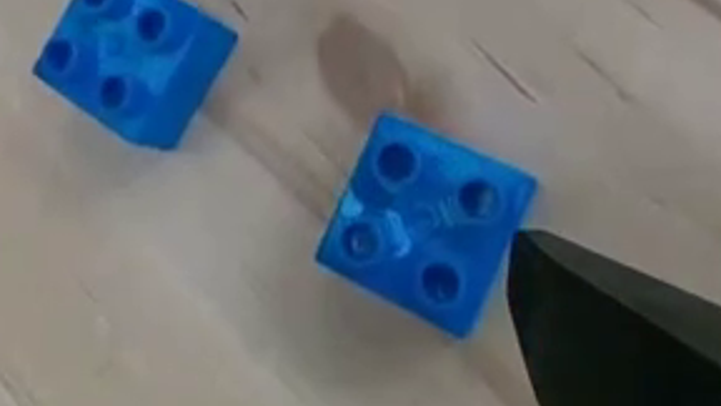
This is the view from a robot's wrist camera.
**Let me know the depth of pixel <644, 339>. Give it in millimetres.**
86 millimetres

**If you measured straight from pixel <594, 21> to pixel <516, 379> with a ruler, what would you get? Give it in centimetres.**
7.3 centimetres

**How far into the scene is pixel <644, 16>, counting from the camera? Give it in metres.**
0.165 metres

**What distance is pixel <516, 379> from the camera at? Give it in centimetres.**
16.9 centimetres

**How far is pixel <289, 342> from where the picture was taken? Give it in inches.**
7.1 inches

